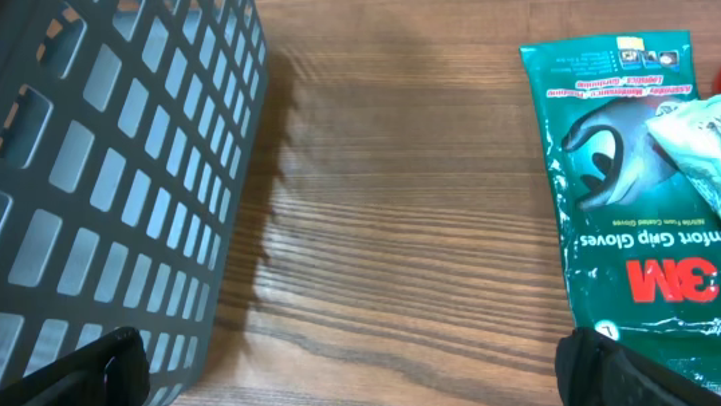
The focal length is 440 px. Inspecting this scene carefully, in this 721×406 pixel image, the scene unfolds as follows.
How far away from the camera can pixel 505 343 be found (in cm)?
32.1

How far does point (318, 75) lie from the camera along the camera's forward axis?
16.86 inches

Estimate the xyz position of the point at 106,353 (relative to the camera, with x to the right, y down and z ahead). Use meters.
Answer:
(-0.048, 0.028, 0.082)

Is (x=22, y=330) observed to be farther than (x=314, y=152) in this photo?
No

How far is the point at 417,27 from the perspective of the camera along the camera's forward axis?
43.2 centimetres

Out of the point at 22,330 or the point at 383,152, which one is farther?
the point at 383,152

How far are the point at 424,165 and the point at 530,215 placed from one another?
0.10m

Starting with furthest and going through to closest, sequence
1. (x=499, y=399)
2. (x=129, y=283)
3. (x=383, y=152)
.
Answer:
(x=383, y=152) > (x=499, y=399) > (x=129, y=283)

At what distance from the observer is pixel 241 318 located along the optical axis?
356mm

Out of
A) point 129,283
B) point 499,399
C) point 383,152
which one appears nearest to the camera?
point 129,283

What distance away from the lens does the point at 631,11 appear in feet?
1.32

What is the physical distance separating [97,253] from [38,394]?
0.14 meters

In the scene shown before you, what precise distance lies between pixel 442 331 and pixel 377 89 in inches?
8.92

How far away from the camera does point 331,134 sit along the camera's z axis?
0.40 meters

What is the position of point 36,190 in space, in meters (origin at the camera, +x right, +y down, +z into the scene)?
(-0.115, -0.004, 0.153)

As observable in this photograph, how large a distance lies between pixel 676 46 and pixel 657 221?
0.16m

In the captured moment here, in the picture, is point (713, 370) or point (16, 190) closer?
point (16, 190)

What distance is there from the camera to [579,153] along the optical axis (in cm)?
34.4

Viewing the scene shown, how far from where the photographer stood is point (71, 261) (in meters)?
0.17

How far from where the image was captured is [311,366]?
1.100ft

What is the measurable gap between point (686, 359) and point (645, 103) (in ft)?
0.64

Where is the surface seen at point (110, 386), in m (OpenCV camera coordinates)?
(-0.048, 0.035, 0.083)

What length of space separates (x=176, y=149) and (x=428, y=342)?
22.2 cm
